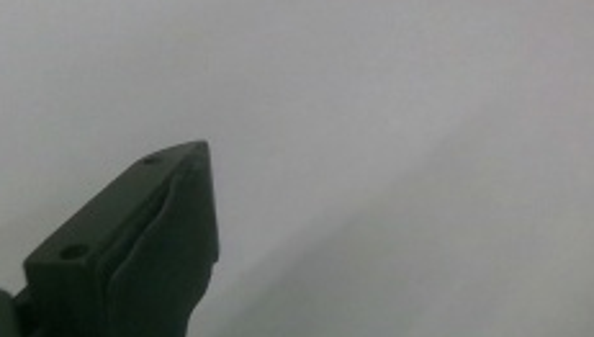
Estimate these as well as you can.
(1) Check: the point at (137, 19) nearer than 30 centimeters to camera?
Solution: yes
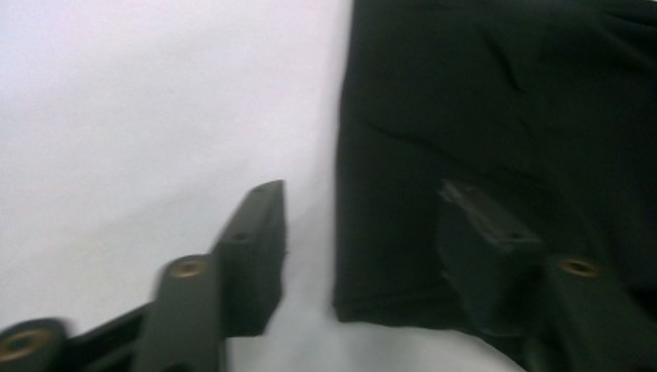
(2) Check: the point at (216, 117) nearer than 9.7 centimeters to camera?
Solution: no
